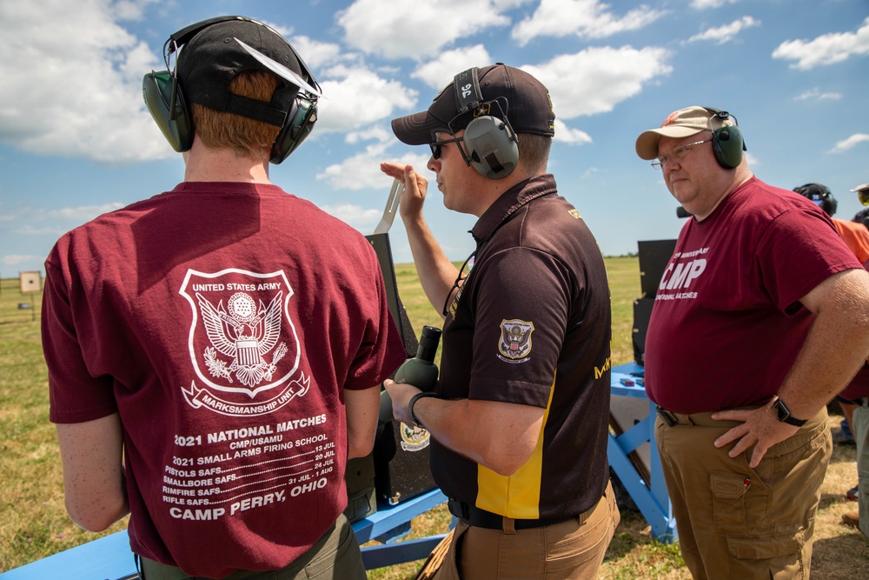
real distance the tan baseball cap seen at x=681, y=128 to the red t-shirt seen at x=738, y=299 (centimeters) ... 45.9
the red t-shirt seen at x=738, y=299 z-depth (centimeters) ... 134.1
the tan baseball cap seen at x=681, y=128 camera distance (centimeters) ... 156.9
